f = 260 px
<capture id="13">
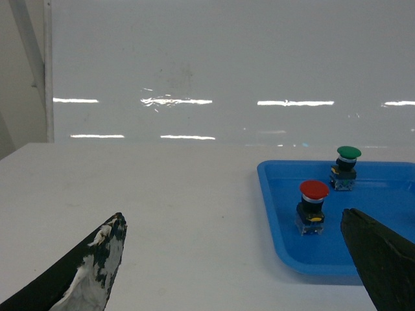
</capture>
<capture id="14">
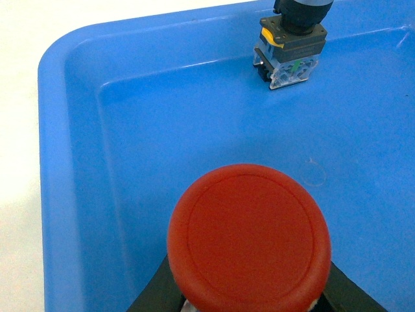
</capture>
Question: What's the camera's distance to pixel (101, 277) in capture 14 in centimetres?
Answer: 10.5

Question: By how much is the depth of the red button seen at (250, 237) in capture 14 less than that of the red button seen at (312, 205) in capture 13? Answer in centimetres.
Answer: 28.9

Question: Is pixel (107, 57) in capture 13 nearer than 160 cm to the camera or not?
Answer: yes

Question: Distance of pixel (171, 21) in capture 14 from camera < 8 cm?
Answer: no

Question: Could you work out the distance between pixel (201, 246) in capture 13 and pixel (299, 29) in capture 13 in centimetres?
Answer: 55.0

